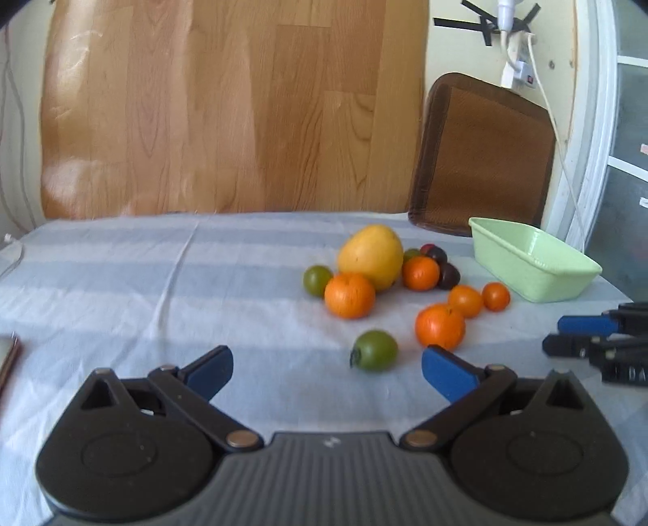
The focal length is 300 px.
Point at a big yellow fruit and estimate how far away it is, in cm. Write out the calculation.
Position in the image: (374, 251)
Opposite edges: (347, 241), (400, 268)
Apparent size = sqrt((400 - 347)^2 + (268 - 241)^2) = 59 px
Real size ≈ 5.3 cm
Depth = focal length * real size / apparent size = 300 * 5.3 / 59 = 26.9 cm
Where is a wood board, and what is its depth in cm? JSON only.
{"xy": [205, 107], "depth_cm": 41.7}
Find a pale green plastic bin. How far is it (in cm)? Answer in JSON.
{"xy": [541, 267], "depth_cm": 26.8}
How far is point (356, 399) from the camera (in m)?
0.176
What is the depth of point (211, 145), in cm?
45.2
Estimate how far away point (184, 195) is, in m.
0.475
